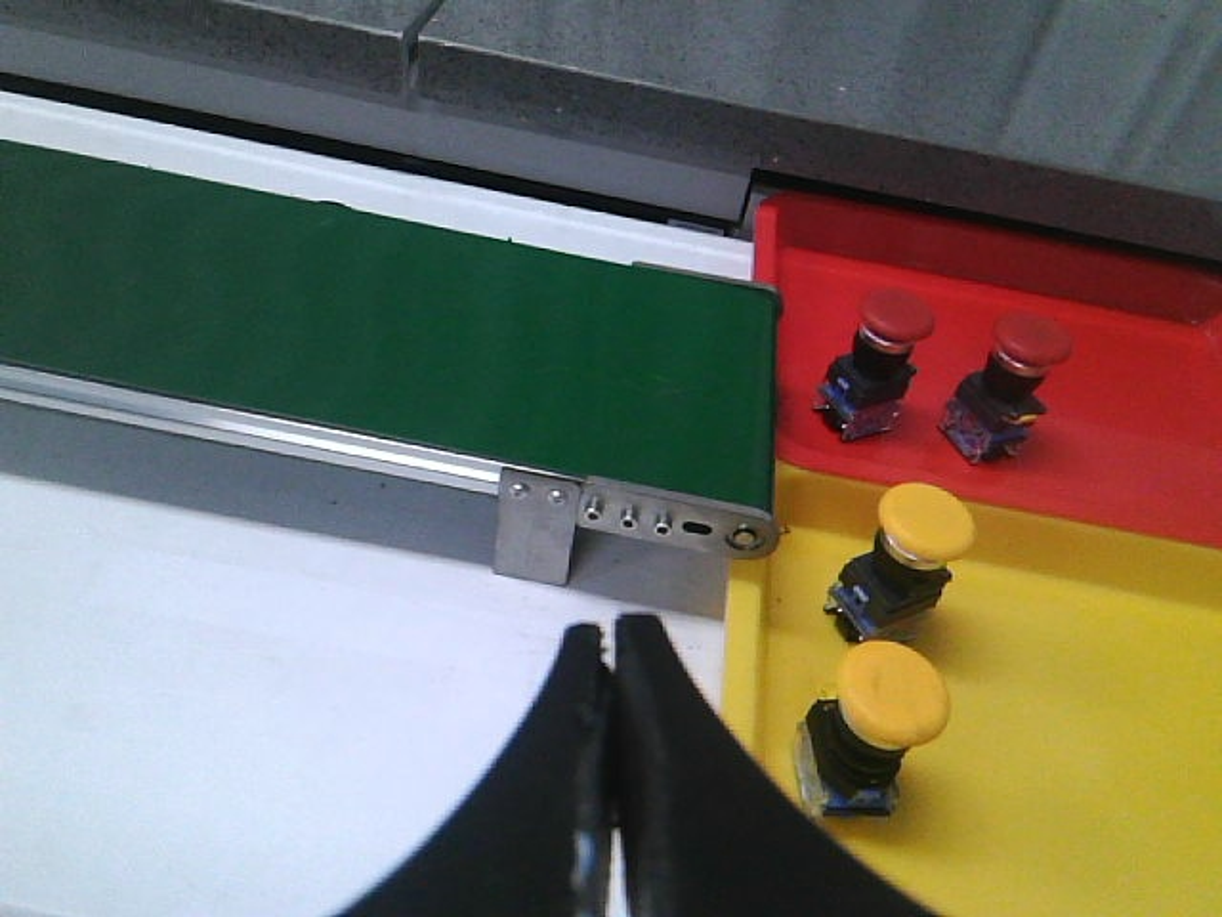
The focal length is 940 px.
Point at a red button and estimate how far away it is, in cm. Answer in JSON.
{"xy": [898, 316], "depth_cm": 45.9}
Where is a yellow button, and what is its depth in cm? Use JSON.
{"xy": [892, 696], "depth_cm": 31.1}
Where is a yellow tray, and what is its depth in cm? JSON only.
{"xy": [1066, 791], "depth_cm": 37.6}
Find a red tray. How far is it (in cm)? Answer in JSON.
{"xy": [1121, 453], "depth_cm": 52.5}
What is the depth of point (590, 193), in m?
0.64
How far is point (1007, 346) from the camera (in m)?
0.46
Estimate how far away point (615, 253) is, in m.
0.61
